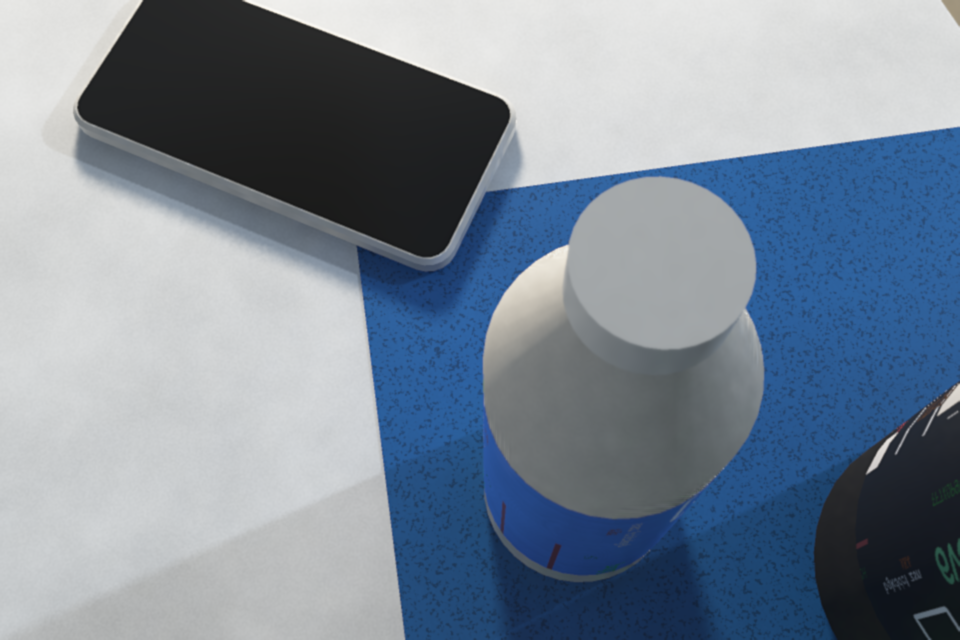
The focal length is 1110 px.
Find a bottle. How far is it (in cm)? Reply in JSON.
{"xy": [619, 379], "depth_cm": 19.1}
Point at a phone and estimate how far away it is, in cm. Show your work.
Position in the image: (301, 123)
Edge pixels: (113, 41), (484, 192)
Span in pixels = √((484 - 113)² + (192 - 41)²) = 401 px
Physical span ≈ 14.1 cm
Distance from the camera = focal length × physical span / span in pixels = 1110 × 14.1 / 401 = 39.0 cm
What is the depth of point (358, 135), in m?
0.372
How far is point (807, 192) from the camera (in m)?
0.373
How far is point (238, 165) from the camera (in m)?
0.368
